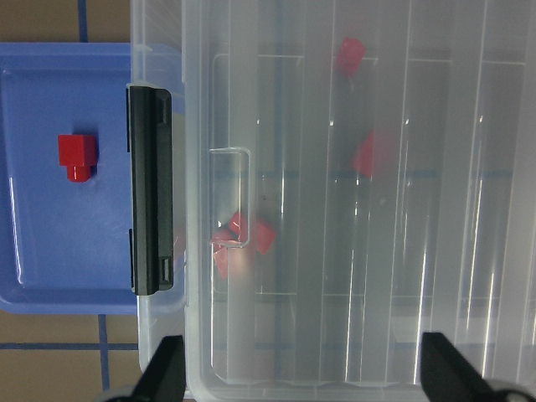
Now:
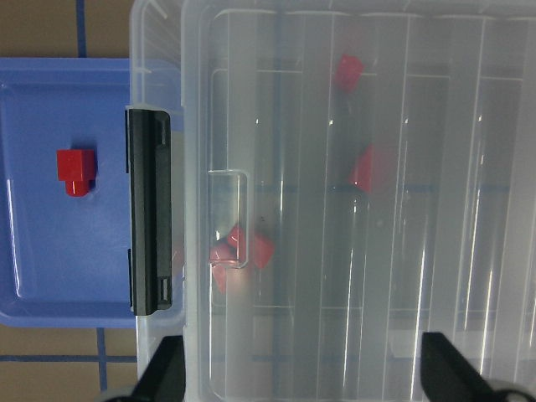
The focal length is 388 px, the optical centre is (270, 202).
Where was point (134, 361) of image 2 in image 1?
[135, 348]
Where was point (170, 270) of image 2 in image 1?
[171, 253]
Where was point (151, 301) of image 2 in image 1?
[152, 282]
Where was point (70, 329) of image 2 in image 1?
[72, 316]
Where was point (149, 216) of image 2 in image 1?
[150, 195]
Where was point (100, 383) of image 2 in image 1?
[101, 371]
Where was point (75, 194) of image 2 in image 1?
[77, 180]
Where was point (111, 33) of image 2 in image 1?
[113, 19]
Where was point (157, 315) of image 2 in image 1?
[158, 296]
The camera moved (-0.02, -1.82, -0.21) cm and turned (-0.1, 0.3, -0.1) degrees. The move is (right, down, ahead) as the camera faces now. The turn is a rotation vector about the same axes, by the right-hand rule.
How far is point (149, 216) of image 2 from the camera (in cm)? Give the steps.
In image 1: (150, 195)
Lens distortion: small
With the camera's turn undone = (150, 195) rotated by (0.1, -0.3, 0.1) degrees = (148, 194)
Shift in y = 194 - 216 = -22 px
Pixels from centre = 194 - 202 = -8 px
Depth = (focal length × move down - pixels from centre × move ahead) / shift = (388 × (-1.82) - (-8) × (-0.21)) / (-22) = (-706.16 - 1.68) / (-22) = -707.84 / (-22) = 32.2 cm
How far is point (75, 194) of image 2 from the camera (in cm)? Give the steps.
In image 1: (77, 180)
Lens distortion: small
With the camera's turn undone = (77, 180) rotated by (0.1, -0.3, 0.1) degrees = (74, 179)
Shift in y = 179 - 194 = -15 px
Pixels from centre = 179 - 202 = -23 px
Depth = (focal length × move down - pixels from centre × move ahead) / shift = (388 × (-1.82) - (-23) × (-0.21)) / (-15) = (-706.16 - 4.83) / (-15) = -710.99 / (-15) = 47.4 cm
